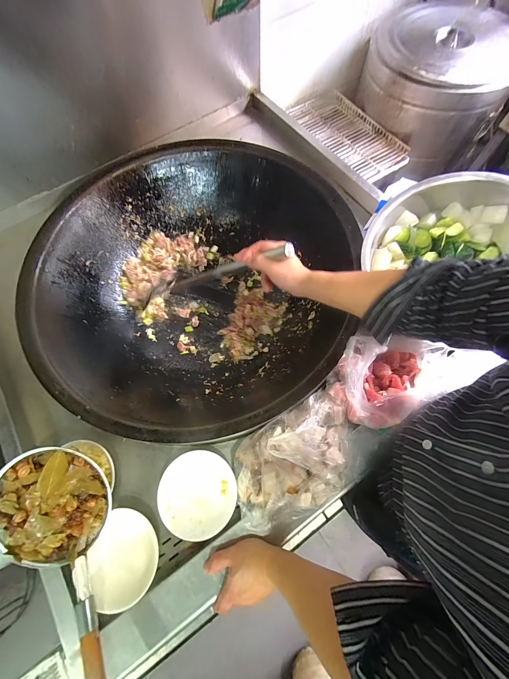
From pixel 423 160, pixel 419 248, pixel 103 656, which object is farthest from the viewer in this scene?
pixel 423 160

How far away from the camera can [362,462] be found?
0.51m

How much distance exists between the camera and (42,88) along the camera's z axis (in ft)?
2.08

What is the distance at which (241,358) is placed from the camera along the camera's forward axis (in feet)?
2.60

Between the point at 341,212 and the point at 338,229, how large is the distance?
44 mm

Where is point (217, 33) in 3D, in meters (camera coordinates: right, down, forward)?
(-0.105, -0.867, 0.748)

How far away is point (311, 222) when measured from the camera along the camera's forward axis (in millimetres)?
770

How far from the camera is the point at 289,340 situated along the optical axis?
0.74m

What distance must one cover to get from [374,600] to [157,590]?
0.40 m

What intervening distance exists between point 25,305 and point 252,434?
0.60 metres

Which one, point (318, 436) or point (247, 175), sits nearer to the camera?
point (318, 436)

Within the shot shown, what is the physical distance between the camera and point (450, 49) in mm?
918

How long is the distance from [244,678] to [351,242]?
163.2 cm

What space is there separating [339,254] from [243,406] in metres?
0.48

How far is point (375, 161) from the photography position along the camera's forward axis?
1015mm

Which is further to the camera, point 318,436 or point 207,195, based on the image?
point 207,195

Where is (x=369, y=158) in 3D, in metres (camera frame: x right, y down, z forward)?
(0.445, -0.702, 1.021)

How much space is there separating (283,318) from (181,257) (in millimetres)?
421

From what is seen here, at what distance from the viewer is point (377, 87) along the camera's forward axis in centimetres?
98.0

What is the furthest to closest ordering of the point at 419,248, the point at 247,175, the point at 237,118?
the point at 237,118 → the point at 247,175 → the point at 419,248

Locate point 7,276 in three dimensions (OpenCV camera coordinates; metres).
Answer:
(-0.771, -0.196, 0.823)

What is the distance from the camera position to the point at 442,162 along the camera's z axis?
1145 mm

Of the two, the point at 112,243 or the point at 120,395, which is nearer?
the point at 120,395
